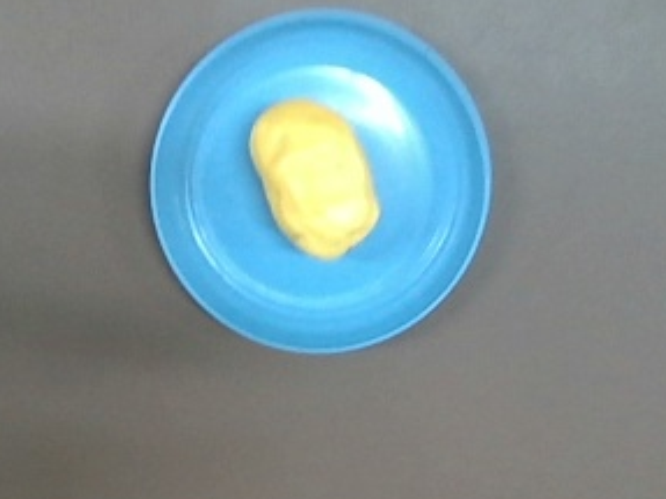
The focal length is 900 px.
If only a small patch of counter is free, is the yellow potato the better one to put there rather than the blue plate @ x=291, y=300? -> Yes
At the same range, which of the blue plate @ x=291, y=300 or the yellow potato would return fewer points to a depth camera? -> The yellow potato
